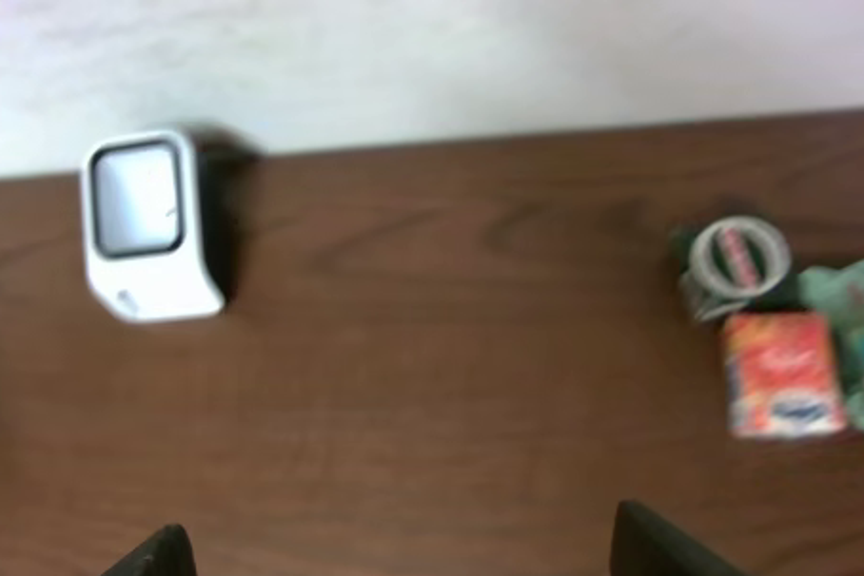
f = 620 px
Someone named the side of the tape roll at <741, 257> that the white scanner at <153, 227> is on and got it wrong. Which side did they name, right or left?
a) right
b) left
a
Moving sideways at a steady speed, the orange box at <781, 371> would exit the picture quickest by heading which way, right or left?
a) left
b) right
b
